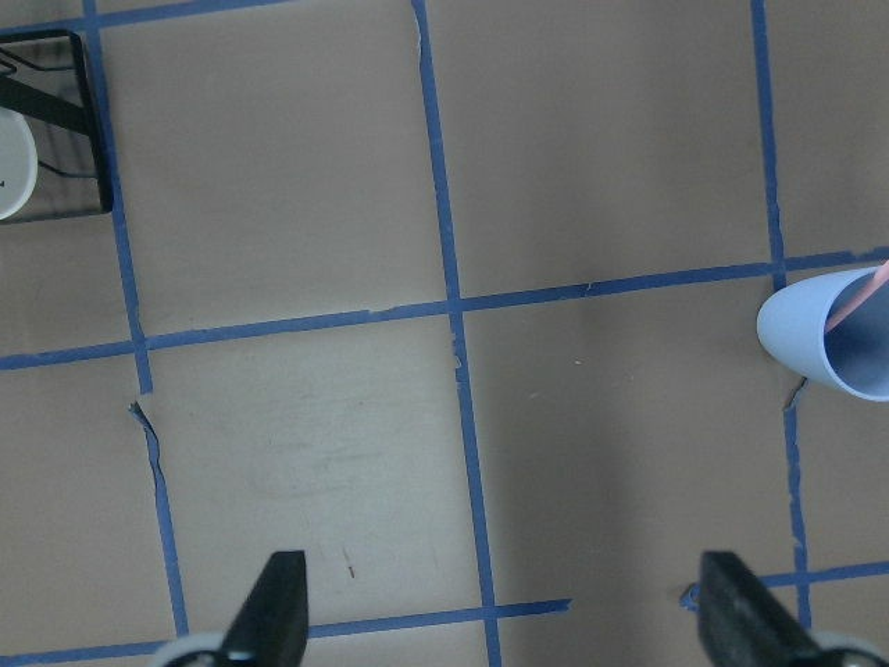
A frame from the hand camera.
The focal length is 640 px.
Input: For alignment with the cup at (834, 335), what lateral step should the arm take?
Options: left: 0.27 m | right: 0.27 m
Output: right: 0.27 m
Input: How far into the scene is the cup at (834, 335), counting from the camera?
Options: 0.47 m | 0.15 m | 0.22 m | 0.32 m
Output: 0.47 m
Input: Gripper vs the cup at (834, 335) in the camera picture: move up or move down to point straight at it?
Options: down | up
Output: up
